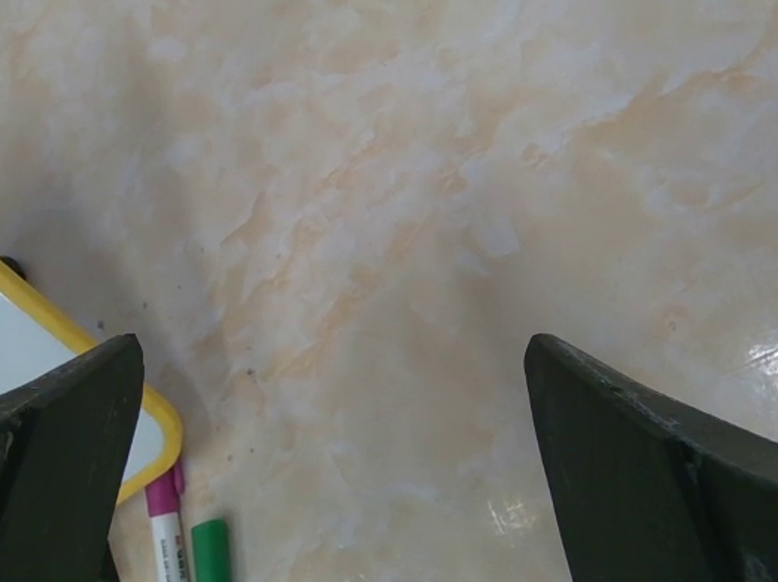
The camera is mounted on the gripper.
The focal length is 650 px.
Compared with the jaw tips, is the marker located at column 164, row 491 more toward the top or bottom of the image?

bottom

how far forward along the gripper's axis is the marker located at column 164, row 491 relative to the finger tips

approximately 9 mm

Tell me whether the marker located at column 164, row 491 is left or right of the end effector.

left

